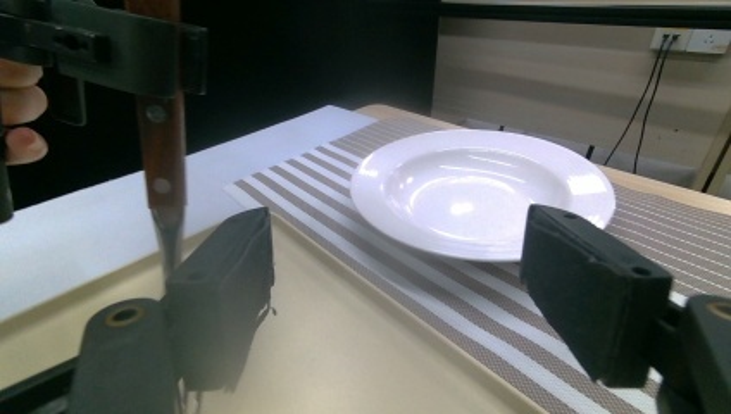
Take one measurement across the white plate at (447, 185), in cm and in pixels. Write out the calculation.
Real span: about 20.2 cm
Opposite edges: (350, 186), (614, 204)
Span in pixels = sqrt((614 - 350)^2 + (204 - 186)^2) = 265 px
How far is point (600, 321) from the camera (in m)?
0.070
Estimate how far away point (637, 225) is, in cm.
30.7
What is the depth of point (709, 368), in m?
0.052
